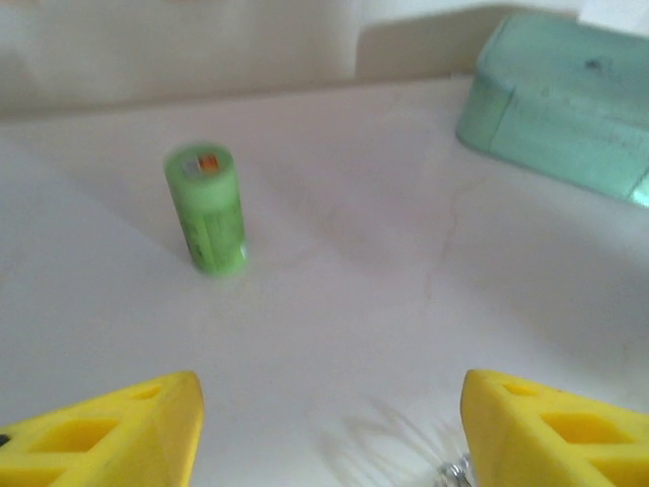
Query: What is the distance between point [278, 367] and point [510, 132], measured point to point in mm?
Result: 361 millimeters
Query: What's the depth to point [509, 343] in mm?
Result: 322 millimeters
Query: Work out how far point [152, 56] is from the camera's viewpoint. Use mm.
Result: 508 millimeters
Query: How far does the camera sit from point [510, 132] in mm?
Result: 448 millimeters
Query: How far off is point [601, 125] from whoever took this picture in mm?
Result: 400 millimeters
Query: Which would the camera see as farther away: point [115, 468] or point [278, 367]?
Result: point [278, 367]
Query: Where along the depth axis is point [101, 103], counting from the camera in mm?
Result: 535 millimeters
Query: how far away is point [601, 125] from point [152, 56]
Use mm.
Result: 528 millimeters
